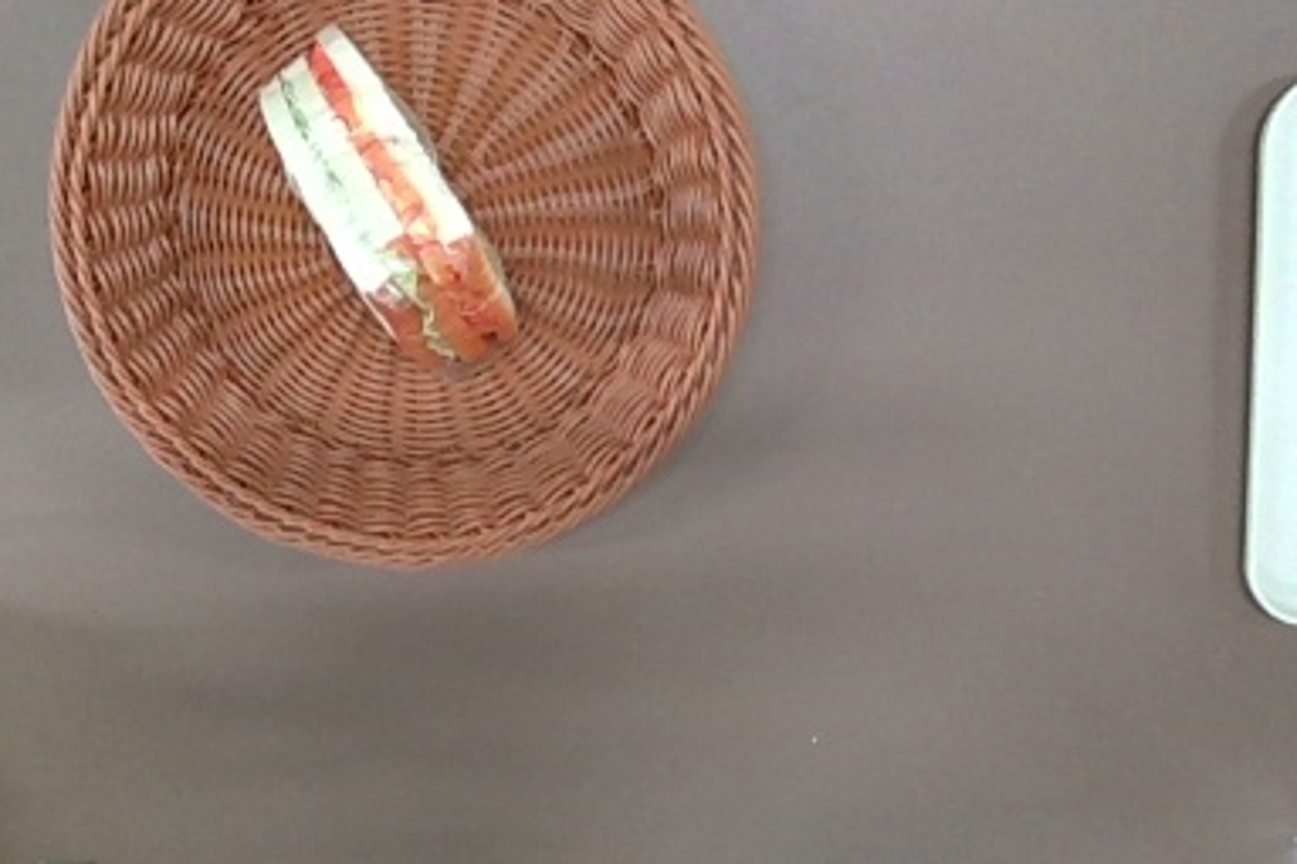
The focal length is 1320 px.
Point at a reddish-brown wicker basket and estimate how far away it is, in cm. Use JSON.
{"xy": [187, 316], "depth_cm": 59.4}
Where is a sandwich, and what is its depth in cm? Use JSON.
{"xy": [384, 198], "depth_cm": 49.1}
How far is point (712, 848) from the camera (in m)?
0.683
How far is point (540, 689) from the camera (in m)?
0.659
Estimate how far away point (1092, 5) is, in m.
0.581
